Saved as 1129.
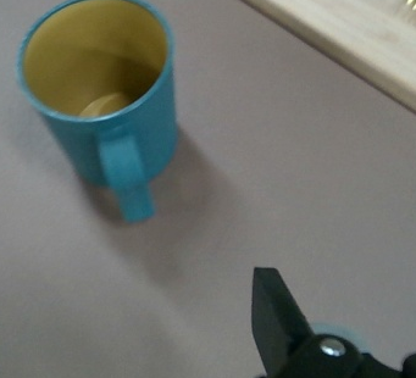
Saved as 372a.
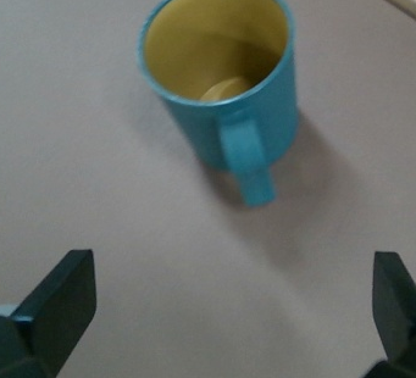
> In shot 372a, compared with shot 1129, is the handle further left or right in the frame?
Right.
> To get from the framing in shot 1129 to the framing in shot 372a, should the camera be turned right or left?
Left.
